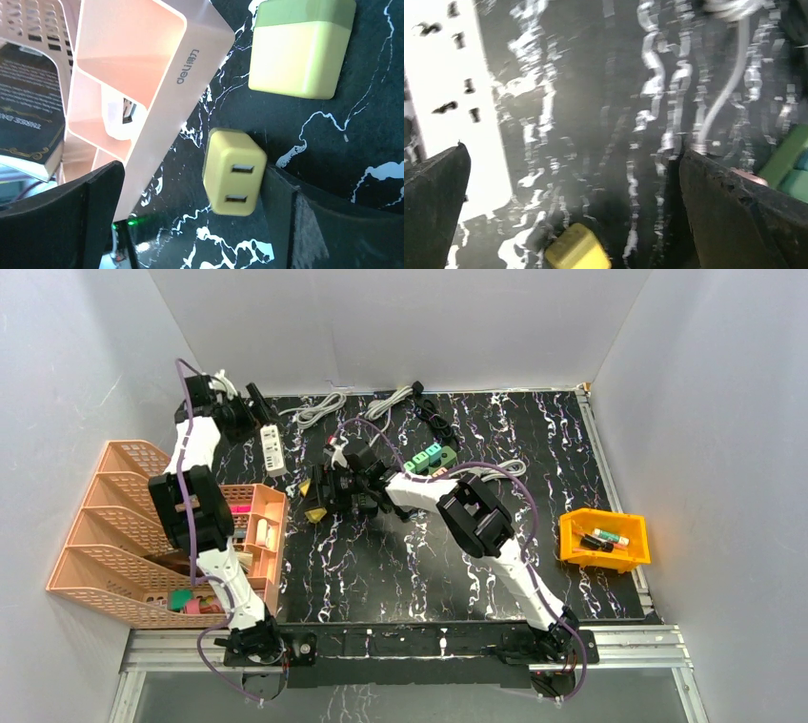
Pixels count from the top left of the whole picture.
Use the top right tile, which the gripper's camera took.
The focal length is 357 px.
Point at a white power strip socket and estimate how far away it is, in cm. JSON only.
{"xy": [449, 90], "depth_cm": 22.7}
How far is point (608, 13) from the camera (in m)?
0.32
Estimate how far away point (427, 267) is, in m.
0.11
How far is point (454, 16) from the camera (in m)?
0.23
